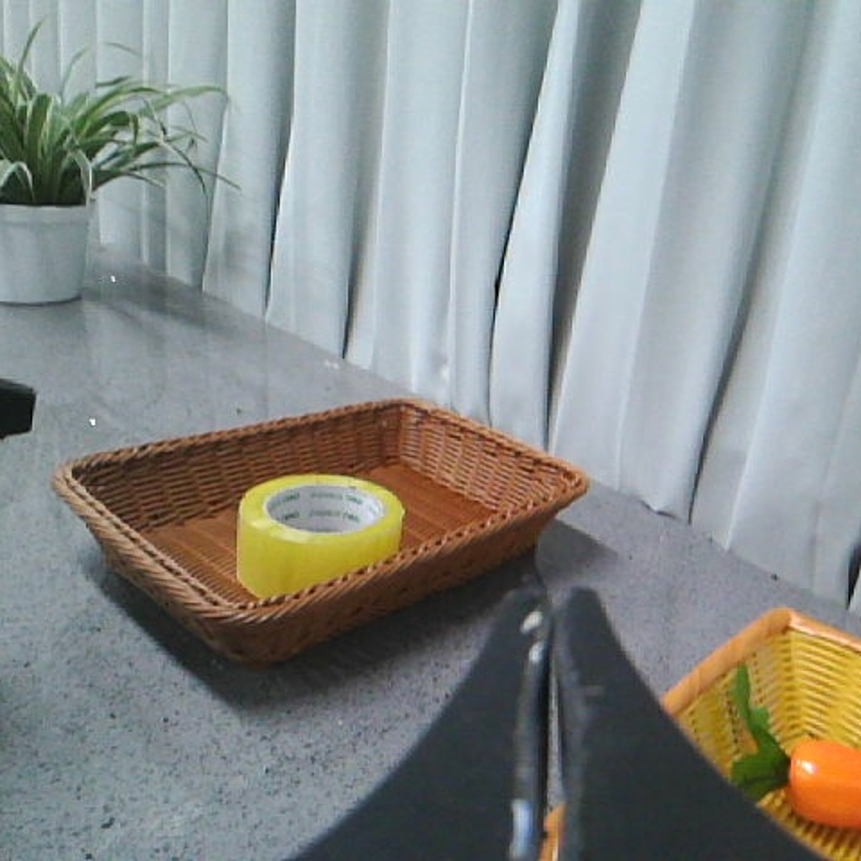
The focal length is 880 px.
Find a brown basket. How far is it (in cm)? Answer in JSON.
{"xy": [478, 492], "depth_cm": 77.1}
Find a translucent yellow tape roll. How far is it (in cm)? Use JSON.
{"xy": [286, 533], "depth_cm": 56.4}
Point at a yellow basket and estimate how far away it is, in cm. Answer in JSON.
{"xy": [827, 682], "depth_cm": 54.3}
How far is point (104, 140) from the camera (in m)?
1.104
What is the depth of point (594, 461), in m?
0.884
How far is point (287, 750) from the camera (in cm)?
47.7
